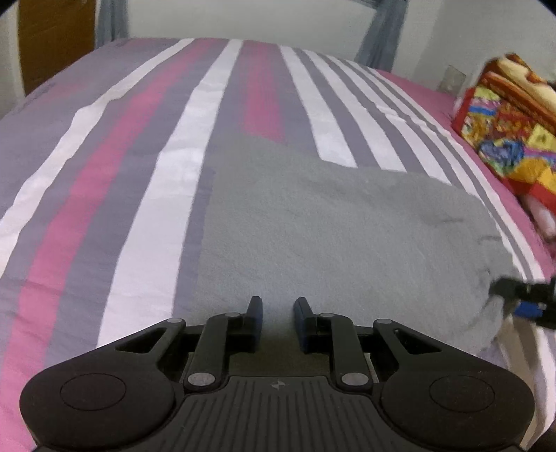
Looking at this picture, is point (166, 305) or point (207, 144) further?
point (207, 144)

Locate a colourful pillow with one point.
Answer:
(509,138)

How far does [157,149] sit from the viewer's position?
305 millimetres

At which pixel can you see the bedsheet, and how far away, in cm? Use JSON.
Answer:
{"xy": [145, 181], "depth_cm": 25.6}

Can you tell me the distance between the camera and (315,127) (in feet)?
1.37

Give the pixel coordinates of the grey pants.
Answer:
(334, 226)

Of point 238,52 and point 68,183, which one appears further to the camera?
point 238,52

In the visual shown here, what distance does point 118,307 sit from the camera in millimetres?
166

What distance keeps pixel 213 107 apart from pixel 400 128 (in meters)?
0.40

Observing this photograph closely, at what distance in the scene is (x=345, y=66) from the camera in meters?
0.86

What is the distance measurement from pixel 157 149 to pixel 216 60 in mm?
497

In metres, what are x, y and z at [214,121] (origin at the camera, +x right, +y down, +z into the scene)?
(-0.097, -0.162, 0.374)

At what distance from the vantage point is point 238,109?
1.351ft

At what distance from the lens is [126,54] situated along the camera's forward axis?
63.8 centimetres

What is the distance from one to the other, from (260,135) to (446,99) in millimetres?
1250

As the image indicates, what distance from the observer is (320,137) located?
39.7cm

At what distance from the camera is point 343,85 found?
2.130 feet

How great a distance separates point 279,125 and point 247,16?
154.0cm

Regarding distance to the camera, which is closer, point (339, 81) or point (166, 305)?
point (166, 305)

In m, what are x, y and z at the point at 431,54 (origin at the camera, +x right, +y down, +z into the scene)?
(1.164, -1.331, 1.423)
